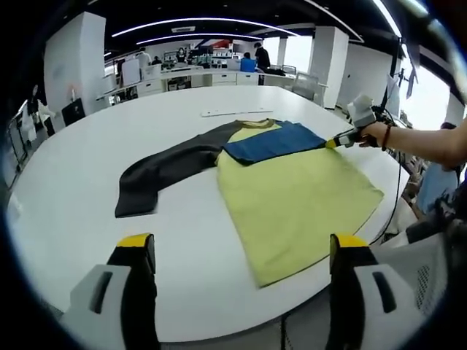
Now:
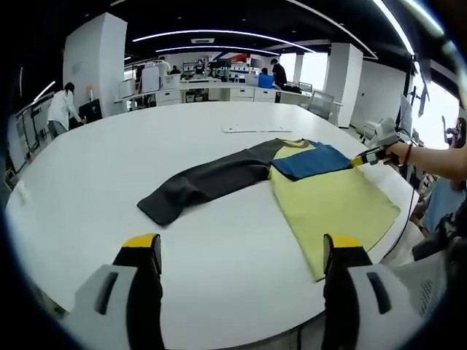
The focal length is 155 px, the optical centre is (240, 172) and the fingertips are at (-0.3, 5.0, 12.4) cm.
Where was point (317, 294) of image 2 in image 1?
[303, 282]
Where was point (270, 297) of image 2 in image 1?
[252, 288]
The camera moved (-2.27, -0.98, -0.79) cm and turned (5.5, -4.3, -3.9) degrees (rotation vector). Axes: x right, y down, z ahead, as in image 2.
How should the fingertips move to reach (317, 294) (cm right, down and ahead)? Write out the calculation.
Match in image 1: (303, 282)
Lens distortion: too large to triangulate
Depth ≈ 14.8 cm
Right of the camera ≈ 11.1 cm
Down from the camera ≈ 17.5 cm
From the fingertips = (right, down, depth) - fingertips = (11.1, 17.5, 14.8) - (-0.3, 5.0, 12.4) = (11.4, 12.5, 2.4) cm
Between the fingers? no
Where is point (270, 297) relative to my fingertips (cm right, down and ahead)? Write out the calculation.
Match in image 1: (252, 288)
Lens distortion: too large to triangulate
Depth ≈ 15.3 cm
Right of the camera ≈ 4.0 cm
Down from the camera ≈ 16.8 cm
From the fingertips = (right, down, depth) - fingertips = (4.0, 16.8, 15.3) - (-0.3, 5.0, 12.4) = (4.3, 11.8, 2.9) cm
Between the fingers? no
